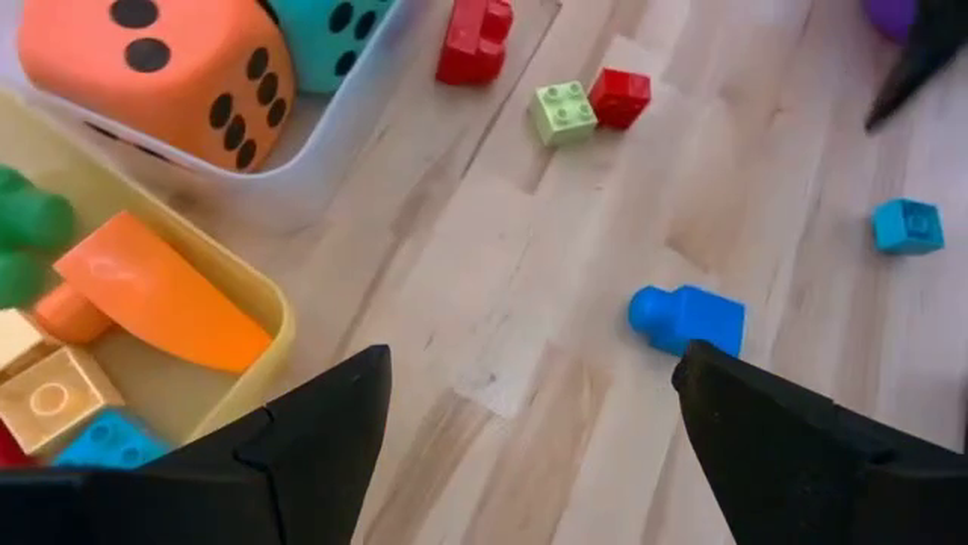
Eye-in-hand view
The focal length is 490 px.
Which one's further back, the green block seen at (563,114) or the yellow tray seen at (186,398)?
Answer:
The green block is farther.
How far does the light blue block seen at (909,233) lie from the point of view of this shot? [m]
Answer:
0.325 meters, roughly.
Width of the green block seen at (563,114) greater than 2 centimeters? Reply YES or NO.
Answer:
YES.
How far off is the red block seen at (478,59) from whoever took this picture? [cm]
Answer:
30.0 centimeters from the camera.
